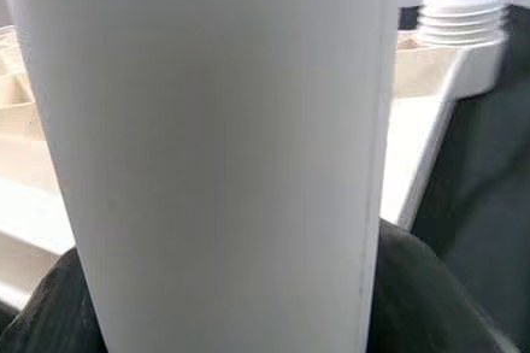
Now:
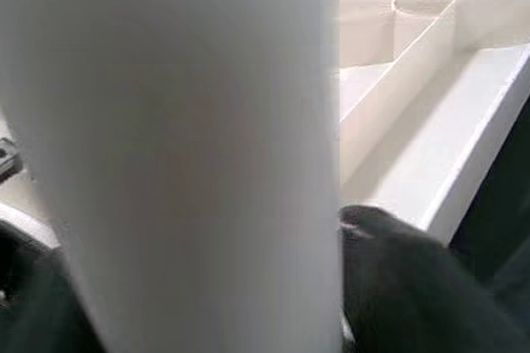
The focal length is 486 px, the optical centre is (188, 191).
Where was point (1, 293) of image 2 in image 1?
out of view
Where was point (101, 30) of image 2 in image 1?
[184, 88]
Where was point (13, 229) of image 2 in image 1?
out of view
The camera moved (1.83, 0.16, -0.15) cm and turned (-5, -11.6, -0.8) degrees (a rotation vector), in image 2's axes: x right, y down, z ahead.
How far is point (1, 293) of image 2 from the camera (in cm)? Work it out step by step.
Same point in image 1: out of view, so can't triangulate
Depth by eye ~ 15.2 cm
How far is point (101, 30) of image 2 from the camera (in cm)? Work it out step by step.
Same point in image 1: (184, 88)
Lens distortion: small
Without the rotation = (184, 88) rotated by (5, 11.6, 0.8) degrees = (287, 41)
Shift in x = 287 - 101 = 186 px
Pixels from centre = 287 - 188 = 99 px
Depth = (focal length * move right - pixels from centre * move ahead) / shift = (486 * 1.83 - 99 * (-0.15)) / 186 = (889.38 - (-14.85)) / 186 = 904.23 / 186 = 4.9 cm
